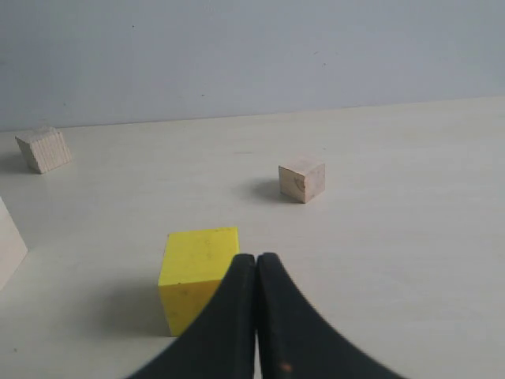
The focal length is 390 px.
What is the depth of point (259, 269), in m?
0.103
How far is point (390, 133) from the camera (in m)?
0.584
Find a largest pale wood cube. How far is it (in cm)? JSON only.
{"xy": [13, 248], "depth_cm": 40.4}
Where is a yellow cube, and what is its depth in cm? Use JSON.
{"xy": [199, 256], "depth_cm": 31.1}
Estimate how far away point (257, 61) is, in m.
0.644
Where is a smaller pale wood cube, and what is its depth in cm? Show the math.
Pixel: (301, 177)
Opposite edges: (279, 180), (324, 180)
Size in pixels = 324 - 279 = 45 px
True size ≈ 5.4 cm
Distance = focal length · true size / size in pixels = 390 · 5.4 / 45 = 46.8 cm
